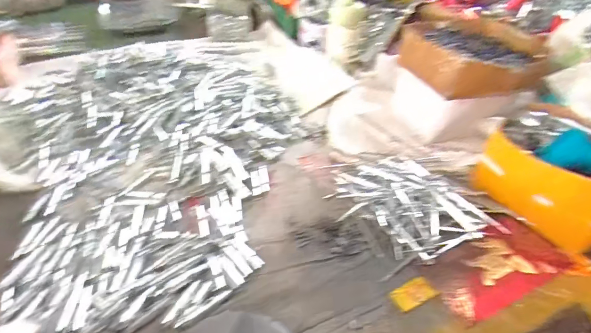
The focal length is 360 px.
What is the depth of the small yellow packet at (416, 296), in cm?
37.6
